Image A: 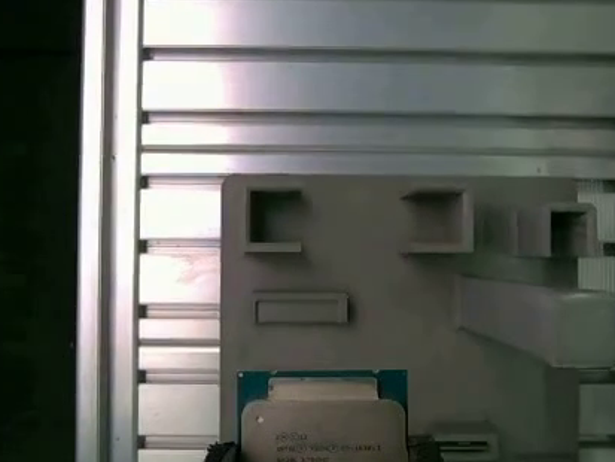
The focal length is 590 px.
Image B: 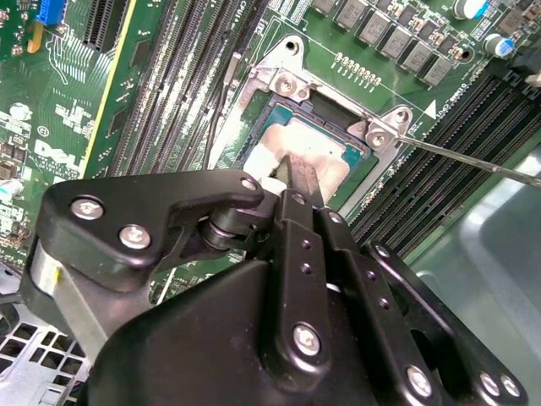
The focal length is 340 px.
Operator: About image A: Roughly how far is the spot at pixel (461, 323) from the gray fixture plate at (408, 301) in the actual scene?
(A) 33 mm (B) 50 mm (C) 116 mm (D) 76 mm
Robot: A
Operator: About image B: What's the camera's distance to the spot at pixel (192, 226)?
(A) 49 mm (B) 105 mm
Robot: B
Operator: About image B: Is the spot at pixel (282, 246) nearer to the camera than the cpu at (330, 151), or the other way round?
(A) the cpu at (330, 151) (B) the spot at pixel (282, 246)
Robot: B
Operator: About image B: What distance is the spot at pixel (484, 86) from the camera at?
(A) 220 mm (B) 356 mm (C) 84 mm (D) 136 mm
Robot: D
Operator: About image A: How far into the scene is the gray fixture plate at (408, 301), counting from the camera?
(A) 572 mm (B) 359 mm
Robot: B
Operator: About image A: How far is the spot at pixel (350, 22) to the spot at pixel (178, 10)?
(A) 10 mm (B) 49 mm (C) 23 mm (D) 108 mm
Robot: D
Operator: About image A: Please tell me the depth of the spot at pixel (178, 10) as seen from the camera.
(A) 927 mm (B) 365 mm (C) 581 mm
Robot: B
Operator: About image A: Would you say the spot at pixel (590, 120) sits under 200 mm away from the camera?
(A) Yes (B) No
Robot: B
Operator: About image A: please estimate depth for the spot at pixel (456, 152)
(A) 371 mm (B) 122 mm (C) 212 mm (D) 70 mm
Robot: A
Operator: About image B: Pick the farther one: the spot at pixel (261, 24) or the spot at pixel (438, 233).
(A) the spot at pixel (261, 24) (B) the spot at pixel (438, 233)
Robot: B
